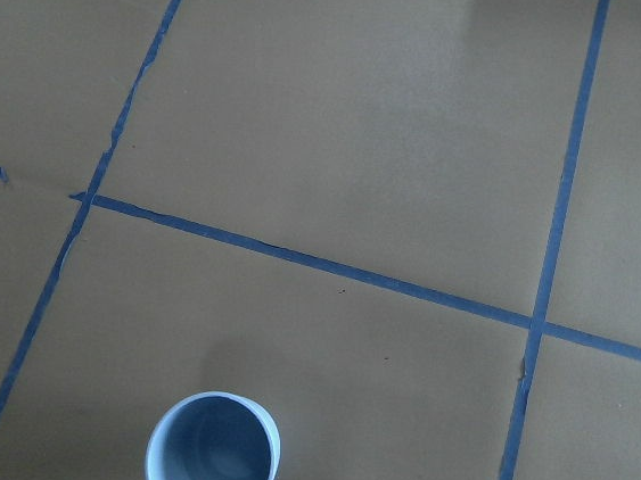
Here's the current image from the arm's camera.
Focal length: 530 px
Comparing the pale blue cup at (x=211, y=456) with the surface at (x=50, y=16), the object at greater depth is the surface at (x=50, y=16).
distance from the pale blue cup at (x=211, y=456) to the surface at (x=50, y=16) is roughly 445 millimetres
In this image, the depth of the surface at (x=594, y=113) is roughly 468 millimetres.
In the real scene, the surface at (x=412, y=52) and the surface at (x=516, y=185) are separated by 157 millimetres, point to point.
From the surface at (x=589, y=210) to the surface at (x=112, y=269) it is 409 millimetres.
